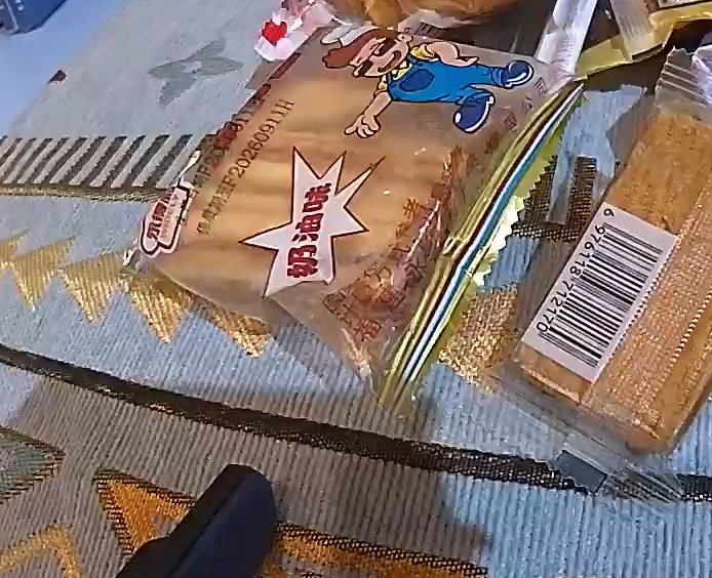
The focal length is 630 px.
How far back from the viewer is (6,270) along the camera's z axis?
0.602 feet

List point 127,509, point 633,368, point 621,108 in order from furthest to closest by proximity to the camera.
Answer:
point 621,108 → point 127,509 → point 633,368

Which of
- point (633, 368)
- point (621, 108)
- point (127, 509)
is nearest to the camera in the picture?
point (633, 368)

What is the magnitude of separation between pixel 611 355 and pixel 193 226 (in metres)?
0.09

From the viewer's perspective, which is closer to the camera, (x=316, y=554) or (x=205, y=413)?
(x=316, y=554)

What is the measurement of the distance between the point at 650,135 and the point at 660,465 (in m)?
0.07

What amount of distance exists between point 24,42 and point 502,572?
354mm

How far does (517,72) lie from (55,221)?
0.15 m

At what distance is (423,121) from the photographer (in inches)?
4.81

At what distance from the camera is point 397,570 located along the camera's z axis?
4.24 inches

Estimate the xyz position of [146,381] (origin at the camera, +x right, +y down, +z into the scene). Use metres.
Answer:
(-0.051, 0.021, 0.145)

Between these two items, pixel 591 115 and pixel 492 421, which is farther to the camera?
pixel 591 115

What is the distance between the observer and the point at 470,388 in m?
0.12

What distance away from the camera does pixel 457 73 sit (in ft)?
0.42

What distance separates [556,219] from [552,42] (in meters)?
0.05

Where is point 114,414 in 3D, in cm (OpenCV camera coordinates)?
(-5.9, 2.9, 14.2)

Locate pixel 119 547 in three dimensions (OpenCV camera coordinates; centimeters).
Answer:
(-5.4, 5.4, 12.2)

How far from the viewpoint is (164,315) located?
15.6 centimetres

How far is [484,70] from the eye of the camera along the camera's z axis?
12.8 centimetres

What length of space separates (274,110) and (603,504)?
108mm

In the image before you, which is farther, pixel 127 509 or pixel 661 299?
pixel 127 509

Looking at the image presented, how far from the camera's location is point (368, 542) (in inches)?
4.41

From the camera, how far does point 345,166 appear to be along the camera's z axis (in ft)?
0.41
